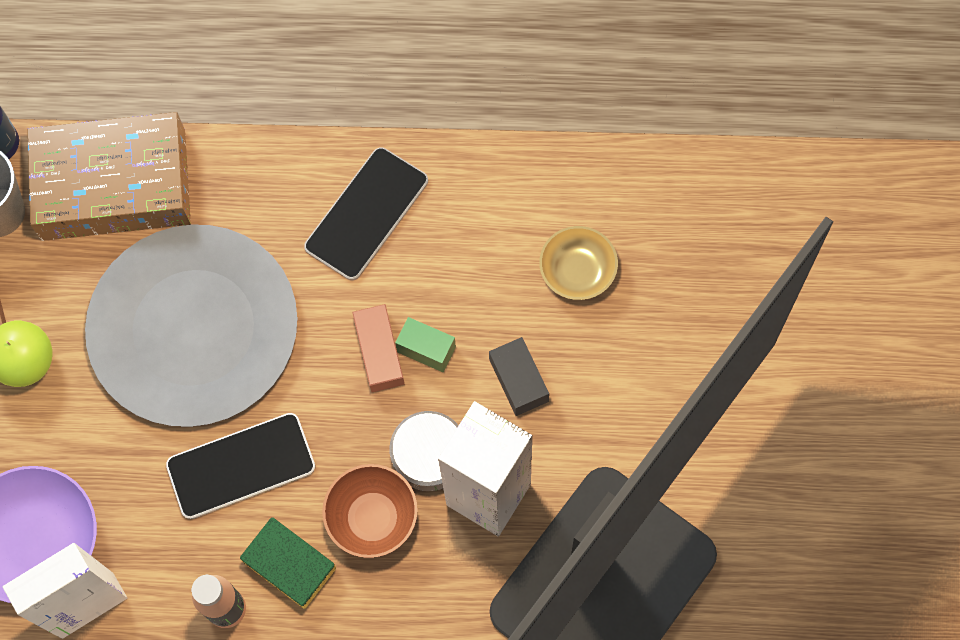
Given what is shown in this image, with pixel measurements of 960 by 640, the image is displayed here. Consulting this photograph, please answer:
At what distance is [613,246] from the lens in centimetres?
196.4

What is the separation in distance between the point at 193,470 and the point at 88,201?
335 millimetres

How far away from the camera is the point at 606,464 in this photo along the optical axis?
1912 millimetres

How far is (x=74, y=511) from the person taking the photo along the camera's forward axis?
1.896m

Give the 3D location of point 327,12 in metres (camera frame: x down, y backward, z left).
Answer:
(-0.543, -3.031, 0.269)

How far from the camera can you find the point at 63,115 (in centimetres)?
297.9

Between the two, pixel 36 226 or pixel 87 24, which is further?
pixel 87 24

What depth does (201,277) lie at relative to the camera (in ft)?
6.517

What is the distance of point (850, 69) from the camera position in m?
2.976

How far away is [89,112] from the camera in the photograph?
2.980m

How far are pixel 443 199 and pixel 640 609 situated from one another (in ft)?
1.735

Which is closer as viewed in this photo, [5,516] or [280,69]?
[5,516]

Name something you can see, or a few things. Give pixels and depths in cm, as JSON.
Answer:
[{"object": "block", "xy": [378, 348], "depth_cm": 192.8}, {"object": "can", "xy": [421, 448], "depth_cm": 188.6}]

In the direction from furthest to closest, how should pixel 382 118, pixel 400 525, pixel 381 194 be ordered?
pixel 382 118
pixel 381 194
pixel 400 525

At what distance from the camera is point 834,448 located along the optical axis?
6.273ft

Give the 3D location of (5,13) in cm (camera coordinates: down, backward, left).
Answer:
(-54.4, -304.4, 84.2)

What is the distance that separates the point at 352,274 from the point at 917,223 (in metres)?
0.658

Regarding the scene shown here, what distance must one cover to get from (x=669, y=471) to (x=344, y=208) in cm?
58.4
